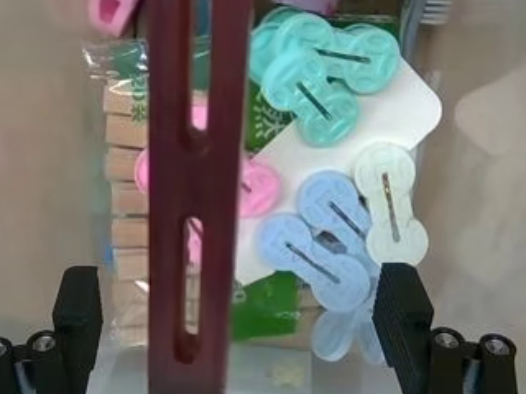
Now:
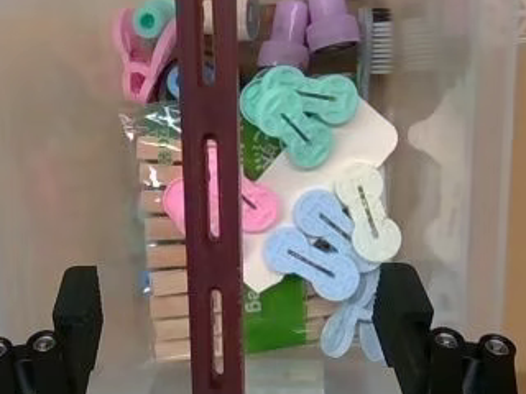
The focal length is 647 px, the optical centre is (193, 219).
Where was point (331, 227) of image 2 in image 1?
[341, 219]
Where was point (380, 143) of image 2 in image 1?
[418, 119]
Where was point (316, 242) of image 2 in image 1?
[320, 234]
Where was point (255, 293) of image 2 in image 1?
[240, 284]
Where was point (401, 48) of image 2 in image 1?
out of view
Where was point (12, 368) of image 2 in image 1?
on the gripper
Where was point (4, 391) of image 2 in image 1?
on the gripper
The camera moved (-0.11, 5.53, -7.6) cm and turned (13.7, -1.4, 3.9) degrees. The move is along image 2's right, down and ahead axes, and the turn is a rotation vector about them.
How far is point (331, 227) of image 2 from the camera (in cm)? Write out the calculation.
Match in image 1: (341, 219)
Lens distortion: small
Corrected for the turn = (341, 219) rotated by (-13.7, 1.4, -3.9) degrees = (367, 366)
Shift in y = 366 - 227 = 139 px
Pixels from centre = 366 - 219 = 147 px
Depth = (focal length * move down - pixels from centre * move ahead) / shift = (647 * 5.53 - 147 * (-7.6)) / 139 = (3577.91 - (-1117.2)) / 139 = 4695.11 / 139 = 33.8 cm
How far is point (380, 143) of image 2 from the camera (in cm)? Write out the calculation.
Match in image 1: (418, 119)
Lens distortion: small
Corrected for the turn = (418, 119) rotated by (-13.7, 1.4, -3.9) degrees = (431, 259)
Shift in y = 259 - 143 = 116 px
Pixels from centre = 259 - 219 = 40 px
Depth = (focal length * move down - pixels from centre * move ahead) / shift = (647 * 5.53 - 40 * (-7.6)) / 116 = (3577.91 - (-304)) / 116 = 3881.91 / 116 = 33.5 cm
